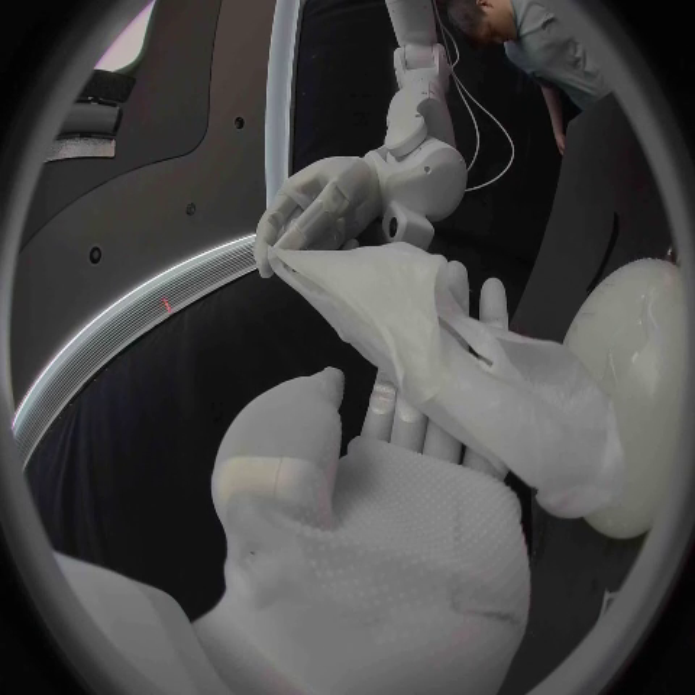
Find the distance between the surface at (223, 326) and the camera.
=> 924mm
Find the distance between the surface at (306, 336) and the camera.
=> 924mm
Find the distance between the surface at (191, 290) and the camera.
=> 1031mm
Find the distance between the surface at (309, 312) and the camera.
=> 1046mm
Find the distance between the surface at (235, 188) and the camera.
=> 979mm
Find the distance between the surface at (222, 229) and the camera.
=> 1049mm
